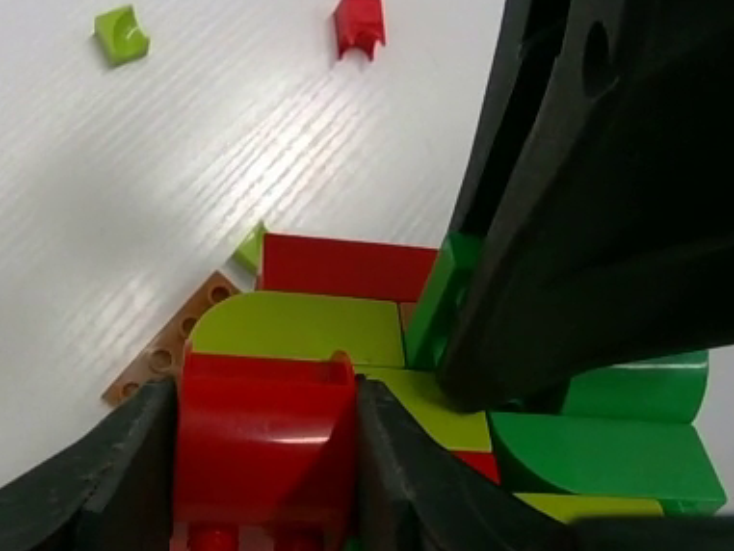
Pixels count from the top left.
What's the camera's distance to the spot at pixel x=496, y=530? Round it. About 3 in.
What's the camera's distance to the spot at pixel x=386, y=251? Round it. About 7 in.
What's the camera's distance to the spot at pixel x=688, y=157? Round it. About 4 in.
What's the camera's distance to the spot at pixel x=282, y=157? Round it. About 12 in.
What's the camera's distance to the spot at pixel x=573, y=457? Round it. About 6 in.
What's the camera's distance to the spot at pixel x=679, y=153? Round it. About 4 in.
